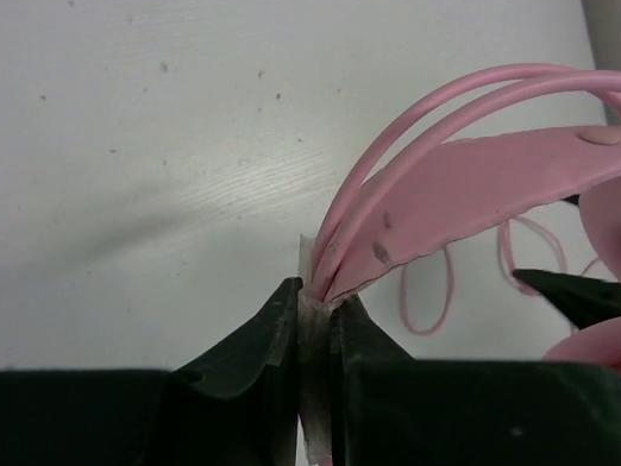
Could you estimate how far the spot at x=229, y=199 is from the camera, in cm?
About 43.2 centimetres

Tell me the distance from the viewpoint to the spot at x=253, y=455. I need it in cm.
About 6.3 centimetres

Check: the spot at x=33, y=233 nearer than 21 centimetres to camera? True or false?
False

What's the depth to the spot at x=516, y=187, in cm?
About 12.0 centimetres

